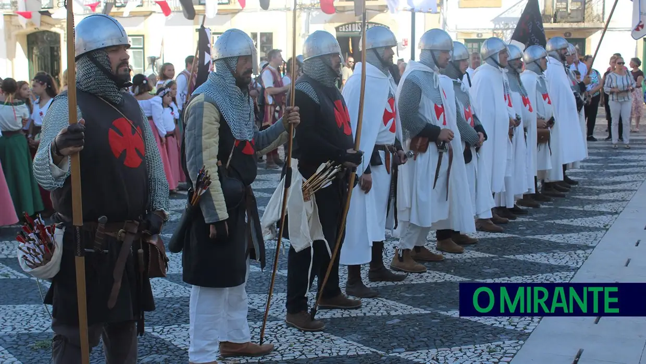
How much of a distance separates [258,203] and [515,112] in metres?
3.21

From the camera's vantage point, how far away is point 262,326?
14.1ft

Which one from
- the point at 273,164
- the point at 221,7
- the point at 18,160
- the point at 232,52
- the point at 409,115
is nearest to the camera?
the point at 232,52

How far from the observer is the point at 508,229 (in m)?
7.98

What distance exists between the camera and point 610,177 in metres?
11.5

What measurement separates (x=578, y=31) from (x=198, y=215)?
32.3 metres

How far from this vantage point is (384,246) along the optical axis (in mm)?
7117

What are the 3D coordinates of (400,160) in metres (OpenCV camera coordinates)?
(0.60, -0.16, 5.80)

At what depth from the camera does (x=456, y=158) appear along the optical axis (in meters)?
6.57

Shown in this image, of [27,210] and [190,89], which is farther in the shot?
[190,89]

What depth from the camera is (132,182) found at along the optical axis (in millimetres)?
3260

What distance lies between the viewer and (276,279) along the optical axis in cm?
597

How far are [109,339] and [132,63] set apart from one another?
3131cm

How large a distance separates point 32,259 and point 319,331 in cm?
212

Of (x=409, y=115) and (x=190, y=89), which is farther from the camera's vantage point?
(x=190, y=89)

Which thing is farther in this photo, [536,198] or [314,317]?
[536,198]

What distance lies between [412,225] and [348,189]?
1657 millimetres

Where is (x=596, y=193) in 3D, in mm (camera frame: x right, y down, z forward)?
(3682, 151, 10133)

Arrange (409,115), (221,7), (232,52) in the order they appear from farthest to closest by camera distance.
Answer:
1. (221,7)
2. (409,115)
3. (232,52)

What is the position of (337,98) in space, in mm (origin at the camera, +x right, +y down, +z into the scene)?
(95, -552, 4977)

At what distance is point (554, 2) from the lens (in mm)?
33812

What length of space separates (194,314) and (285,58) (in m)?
27.3

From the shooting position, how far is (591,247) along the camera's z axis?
22.6 ft
